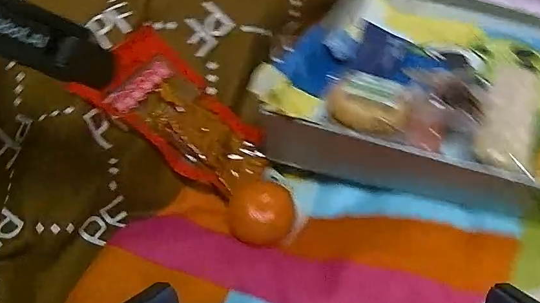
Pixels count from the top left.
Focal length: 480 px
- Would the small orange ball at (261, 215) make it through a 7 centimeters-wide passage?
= yes
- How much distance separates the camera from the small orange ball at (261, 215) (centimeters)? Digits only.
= 24.6
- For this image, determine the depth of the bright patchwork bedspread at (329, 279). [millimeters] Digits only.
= 228
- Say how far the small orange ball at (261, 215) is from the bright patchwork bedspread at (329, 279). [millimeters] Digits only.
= 49
